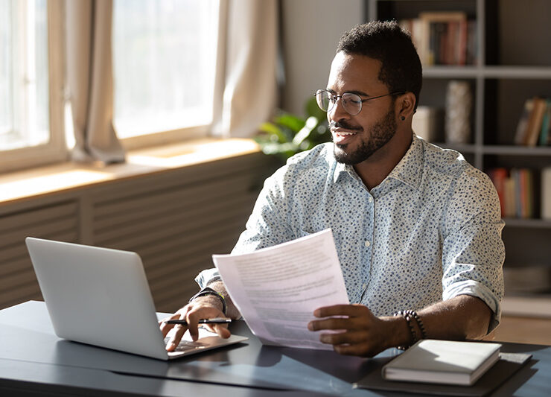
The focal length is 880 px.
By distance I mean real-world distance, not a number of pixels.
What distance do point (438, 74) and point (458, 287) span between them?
2.72 metres

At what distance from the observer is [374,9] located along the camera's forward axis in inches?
177

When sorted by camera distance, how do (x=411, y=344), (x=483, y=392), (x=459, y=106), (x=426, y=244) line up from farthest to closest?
(x=459, y=106) > (x=426, y=244) > (x=411, y=344) > (x=483, y=392)

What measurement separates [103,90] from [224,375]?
2.36m

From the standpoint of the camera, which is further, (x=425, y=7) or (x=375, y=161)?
(x=425, y=7)

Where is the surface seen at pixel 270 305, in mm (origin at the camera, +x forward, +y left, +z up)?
(1598, 9, -194)

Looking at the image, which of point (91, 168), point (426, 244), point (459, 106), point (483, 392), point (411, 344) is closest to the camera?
point (483, 392)

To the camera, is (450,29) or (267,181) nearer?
(267,181)

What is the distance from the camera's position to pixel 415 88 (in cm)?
223

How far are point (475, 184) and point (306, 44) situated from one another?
3.01 meters

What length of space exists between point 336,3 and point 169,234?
1750 millimetres

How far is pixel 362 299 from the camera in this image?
212 cm

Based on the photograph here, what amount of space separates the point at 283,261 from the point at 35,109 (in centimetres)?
243

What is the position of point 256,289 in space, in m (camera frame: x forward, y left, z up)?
(1.58, 0.03, -0.16)

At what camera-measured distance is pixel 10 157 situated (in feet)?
11.6

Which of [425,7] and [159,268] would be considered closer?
[159,268]

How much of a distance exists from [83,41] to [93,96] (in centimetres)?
23

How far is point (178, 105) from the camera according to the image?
15.4ft

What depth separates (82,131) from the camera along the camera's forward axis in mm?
3736

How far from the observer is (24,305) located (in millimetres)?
2027

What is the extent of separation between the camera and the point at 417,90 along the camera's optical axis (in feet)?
7.35

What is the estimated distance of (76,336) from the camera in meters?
1.73

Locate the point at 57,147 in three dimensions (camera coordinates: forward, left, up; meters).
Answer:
(3.78, 0.93, 0.22)
